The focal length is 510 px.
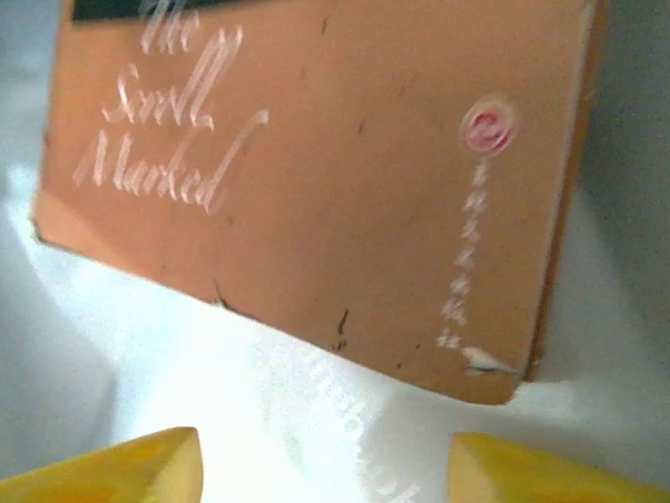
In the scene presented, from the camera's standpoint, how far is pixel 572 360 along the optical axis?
0.364 feet

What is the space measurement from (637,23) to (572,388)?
0.255 ft

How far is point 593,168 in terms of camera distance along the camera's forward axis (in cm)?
11.0

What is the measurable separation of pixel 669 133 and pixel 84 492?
12.3 cm

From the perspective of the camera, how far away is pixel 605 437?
0.11 meters

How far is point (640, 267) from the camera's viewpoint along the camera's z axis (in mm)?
106

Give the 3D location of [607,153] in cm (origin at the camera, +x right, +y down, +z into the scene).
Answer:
(5.8, -2.1, 10.9)

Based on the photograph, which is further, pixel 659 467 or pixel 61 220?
pixel 61 220

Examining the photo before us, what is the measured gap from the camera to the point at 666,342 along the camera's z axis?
0.10 meters

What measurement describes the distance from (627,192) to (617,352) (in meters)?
0.03

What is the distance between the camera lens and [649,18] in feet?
0.34

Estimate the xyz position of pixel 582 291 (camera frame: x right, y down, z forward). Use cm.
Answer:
(5.4, 0.9, 11.1)

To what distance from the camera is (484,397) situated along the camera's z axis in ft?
0.26

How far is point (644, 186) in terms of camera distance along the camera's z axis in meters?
0.11

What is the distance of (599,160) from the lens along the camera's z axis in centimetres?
11.0

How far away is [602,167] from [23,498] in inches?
4.68

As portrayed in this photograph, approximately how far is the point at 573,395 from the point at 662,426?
0.02m

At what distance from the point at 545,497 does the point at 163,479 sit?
54mm

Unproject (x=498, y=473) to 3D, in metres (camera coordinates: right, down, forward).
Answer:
(0.023, 0.032, 0.073)

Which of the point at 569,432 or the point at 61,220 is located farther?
the point at 61,220
